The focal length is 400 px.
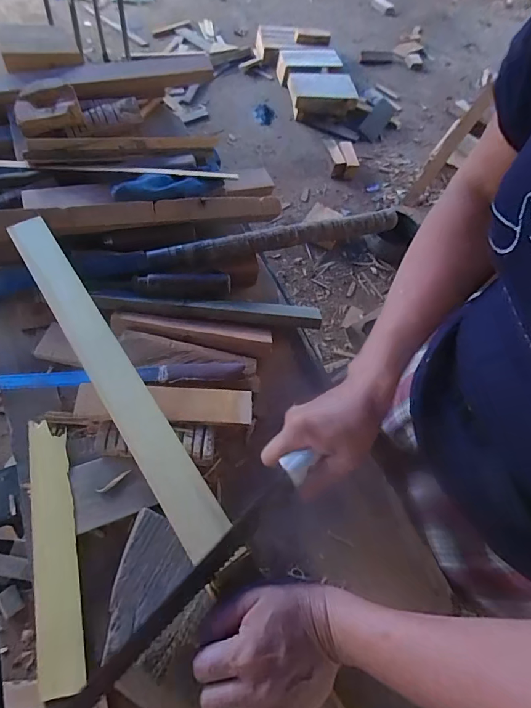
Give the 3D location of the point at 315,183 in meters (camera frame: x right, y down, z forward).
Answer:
(0.206, -0.753, 1.729)

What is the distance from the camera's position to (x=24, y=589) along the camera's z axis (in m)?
0.915

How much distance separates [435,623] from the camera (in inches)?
11.77

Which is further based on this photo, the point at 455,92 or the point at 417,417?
the point at 455,92

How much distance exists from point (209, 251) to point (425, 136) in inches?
77.33

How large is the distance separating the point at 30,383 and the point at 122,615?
278 mm

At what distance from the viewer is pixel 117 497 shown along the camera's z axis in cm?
43.9

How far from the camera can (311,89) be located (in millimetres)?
1898

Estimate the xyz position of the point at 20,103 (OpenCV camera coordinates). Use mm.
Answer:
(-413, -423, 594)

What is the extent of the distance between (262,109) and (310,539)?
2.025 meters

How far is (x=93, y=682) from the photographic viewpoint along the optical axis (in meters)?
0.323

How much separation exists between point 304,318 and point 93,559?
38.5 cm

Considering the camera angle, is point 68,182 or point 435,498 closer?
point 435,498

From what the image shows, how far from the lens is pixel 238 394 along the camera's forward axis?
0.487m

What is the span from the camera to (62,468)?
43.6 cm

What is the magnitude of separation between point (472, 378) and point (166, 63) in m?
2.374

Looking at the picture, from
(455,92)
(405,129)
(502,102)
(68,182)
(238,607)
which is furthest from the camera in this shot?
(455,92)

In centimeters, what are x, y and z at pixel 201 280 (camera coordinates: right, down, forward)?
(-9.2, -10.6, 54.2)

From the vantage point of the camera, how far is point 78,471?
0.440 meters

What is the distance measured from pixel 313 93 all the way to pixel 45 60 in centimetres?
155.8

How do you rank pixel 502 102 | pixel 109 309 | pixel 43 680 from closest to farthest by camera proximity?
pixel 502 102, pixel 43 680, pixel 109 309

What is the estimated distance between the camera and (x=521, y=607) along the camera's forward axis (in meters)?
0.431

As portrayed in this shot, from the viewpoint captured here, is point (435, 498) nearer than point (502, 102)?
No
